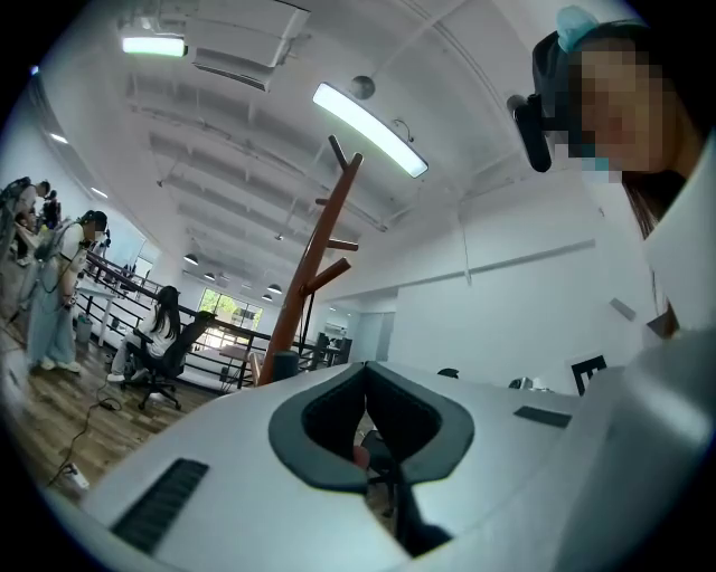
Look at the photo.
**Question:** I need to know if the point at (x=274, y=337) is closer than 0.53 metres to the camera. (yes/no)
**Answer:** Yes

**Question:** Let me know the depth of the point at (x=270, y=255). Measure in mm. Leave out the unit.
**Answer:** 4590

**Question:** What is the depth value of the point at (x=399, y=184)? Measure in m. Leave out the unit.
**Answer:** 2.120

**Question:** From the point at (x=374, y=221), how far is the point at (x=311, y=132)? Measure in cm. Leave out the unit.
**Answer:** 166.2

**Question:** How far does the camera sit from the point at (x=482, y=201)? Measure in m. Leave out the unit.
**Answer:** 1.640

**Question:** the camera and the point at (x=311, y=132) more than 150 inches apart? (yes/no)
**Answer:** No

